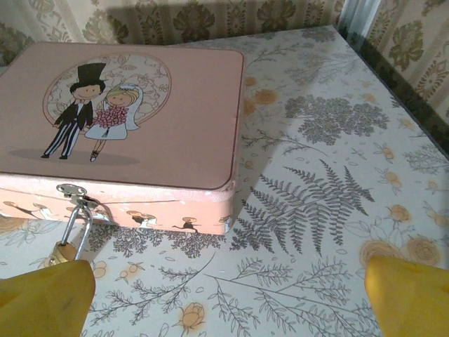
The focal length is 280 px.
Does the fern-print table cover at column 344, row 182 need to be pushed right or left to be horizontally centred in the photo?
Left
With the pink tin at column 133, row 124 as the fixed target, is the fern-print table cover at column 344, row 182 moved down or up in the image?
Up
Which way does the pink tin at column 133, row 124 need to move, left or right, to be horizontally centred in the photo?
Right
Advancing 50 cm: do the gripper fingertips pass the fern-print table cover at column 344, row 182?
Yes
